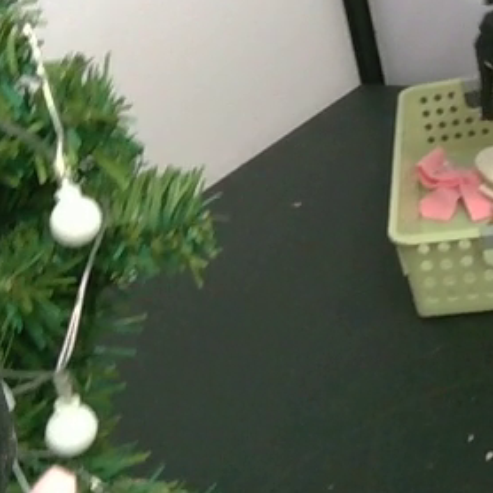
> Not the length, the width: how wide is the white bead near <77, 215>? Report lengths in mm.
15 millimetres
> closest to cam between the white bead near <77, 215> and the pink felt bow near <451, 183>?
the white bead
